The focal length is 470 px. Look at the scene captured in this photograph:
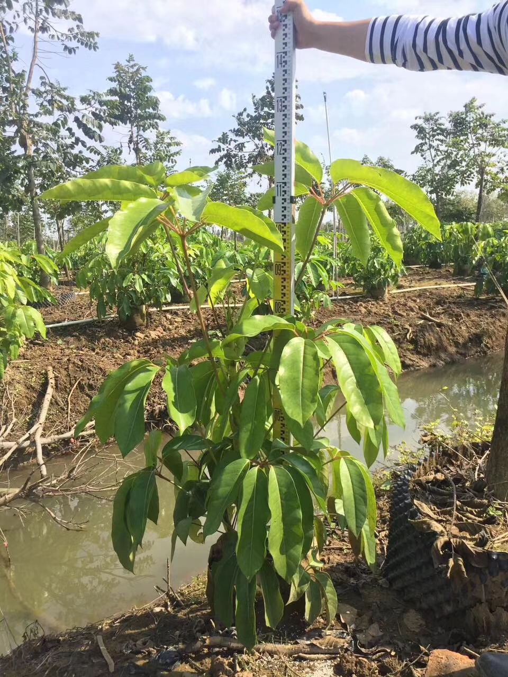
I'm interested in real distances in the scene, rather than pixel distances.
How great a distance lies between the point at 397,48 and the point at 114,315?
4687 mm

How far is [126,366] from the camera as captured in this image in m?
1.36

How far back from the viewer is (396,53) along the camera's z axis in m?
1.22

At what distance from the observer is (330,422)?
4.59 metres

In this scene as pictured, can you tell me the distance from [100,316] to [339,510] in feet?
13.0

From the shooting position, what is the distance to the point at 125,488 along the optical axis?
1.41 metres

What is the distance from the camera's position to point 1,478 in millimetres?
3391

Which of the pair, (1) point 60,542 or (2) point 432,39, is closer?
(2) point 432,39

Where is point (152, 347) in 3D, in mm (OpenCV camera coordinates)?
(-1081, 93, 5035)

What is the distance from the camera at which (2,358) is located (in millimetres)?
2961

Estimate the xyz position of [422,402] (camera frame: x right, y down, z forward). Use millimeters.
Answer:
(1799, 686, 5062)

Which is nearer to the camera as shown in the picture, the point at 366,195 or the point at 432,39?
the point at 432,39

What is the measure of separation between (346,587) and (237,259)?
4042 millimetres

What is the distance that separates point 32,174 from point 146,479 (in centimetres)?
848

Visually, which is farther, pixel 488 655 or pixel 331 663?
pixel 331 663

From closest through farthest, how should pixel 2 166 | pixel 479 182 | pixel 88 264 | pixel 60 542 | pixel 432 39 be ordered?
pixel 432 39
pixel 60 542
pixel 88 264
pixel 2 166
pixel 479 182

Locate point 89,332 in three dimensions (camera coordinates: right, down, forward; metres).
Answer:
(-1.79, -0.07, 5.15)

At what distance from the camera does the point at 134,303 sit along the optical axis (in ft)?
16.8

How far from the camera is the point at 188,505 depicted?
1.48 m

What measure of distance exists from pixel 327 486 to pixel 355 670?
1.73ft

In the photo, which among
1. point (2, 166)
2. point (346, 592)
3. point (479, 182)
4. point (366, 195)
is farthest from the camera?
point (479, 182)

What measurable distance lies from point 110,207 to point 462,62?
13489 millimetres

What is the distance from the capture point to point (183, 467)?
5.49ft
